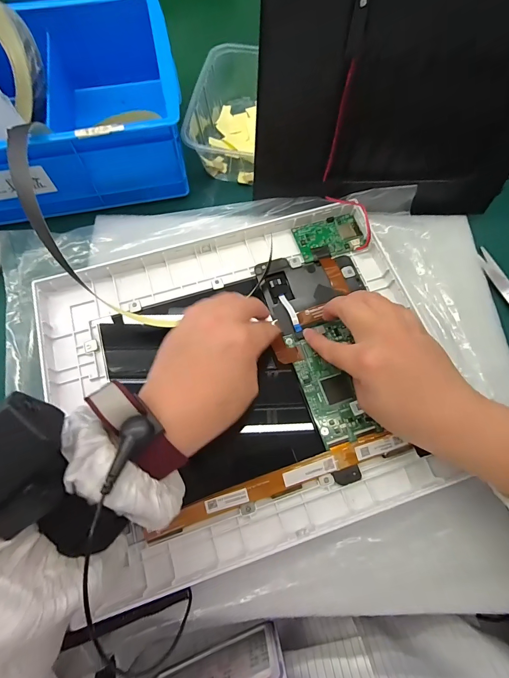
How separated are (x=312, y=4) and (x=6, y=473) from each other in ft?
1.026

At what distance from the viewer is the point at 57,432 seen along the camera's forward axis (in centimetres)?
16.3

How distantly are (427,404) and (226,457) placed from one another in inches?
13.95

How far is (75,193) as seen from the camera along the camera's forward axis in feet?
1.056

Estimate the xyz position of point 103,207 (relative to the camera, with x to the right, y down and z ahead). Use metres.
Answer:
(-0.153, -0.134, 0.341)

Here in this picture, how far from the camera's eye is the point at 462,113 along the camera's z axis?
0.276 m

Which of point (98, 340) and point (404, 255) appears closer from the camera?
point (98, 340)

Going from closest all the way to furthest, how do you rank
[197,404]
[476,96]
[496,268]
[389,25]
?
[197,404] < [389,25] < [476,96] < [496,268]

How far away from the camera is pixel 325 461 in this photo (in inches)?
9.92

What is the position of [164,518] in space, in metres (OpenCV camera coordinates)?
(-0.047, 0.094, 0.179)

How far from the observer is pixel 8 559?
15.9cm

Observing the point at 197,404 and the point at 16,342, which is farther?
the point at 16,342

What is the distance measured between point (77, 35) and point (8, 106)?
0.163 meters

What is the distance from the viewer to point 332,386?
0.888 feet

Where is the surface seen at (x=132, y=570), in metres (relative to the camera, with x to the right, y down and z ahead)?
(-0.081, 0.154, 0.227)

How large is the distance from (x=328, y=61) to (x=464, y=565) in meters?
0.365

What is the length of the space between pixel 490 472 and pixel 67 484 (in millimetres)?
234

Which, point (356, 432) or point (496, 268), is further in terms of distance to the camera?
point (496, 268)

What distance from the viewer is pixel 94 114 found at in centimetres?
38.5

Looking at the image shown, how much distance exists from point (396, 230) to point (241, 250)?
14.8 centimetres

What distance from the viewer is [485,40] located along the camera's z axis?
23.8cm

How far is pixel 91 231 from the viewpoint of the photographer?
32.8 centimetres

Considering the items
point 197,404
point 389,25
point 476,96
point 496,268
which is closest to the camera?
point 197,404
